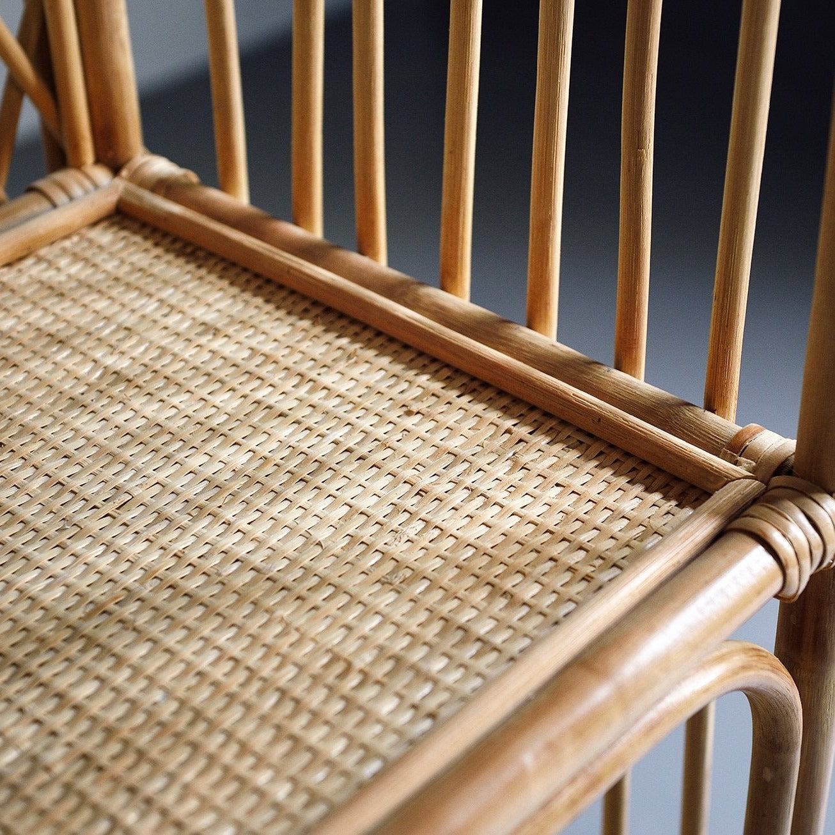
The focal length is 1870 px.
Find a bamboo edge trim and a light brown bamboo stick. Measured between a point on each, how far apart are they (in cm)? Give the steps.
Bamboo edge trim: pixel (463, 317), depth ≈ 82.7 cm
Light brown bamboo stick: pixel (435, 343), depth ≈ 81.7 cm
Difference in the image plane ≈ 1.7 cm
Depth difference = 82.7 − 81.7 = 1.0 cm
Straight-line distance = √(difference in the image plane² + depth difference²) = √(1.7² + 1.0²) = 2.0 cm
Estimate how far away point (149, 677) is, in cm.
69.7
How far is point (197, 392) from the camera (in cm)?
81.5
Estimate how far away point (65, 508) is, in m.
0.77
